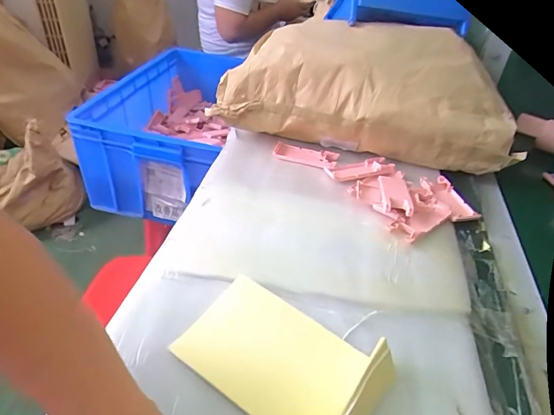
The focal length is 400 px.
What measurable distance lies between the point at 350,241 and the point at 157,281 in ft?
0.771

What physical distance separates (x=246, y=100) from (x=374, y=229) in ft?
0.932

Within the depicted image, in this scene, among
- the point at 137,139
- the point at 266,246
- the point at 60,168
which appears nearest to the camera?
the point at 266,246

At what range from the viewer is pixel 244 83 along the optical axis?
63.3 centimetres

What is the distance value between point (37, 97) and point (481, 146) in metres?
1.596

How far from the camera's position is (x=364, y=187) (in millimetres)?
568

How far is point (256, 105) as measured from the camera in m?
0.624

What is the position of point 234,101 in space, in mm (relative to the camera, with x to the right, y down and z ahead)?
(-68, -168, 634)

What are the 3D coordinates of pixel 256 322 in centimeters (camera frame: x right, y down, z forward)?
(-2.1, 11.5, 40.2)

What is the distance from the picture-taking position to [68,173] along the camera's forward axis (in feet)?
5.059

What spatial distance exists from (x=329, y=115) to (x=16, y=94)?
4.648 feet

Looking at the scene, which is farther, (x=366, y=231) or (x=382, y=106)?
(x=382, y=106)

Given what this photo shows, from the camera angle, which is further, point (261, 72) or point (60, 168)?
point (60, 168)

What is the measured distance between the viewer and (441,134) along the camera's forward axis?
58.3 centimetres

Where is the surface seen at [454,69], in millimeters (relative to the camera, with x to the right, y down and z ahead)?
(272, -212, 615)

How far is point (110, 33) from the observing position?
2319mm

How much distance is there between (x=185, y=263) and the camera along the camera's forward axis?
456mm

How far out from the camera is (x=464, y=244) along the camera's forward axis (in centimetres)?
52.6

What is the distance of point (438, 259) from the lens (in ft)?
1.586

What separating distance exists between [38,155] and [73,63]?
0.936m

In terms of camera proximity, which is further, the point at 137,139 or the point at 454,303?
the point at 137,139

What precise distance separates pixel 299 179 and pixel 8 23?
151.0 cm

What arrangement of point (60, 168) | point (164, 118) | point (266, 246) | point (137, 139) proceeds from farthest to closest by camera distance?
point (60, 168)
point (164, 118)
point (137, 139)
point (266, 246)
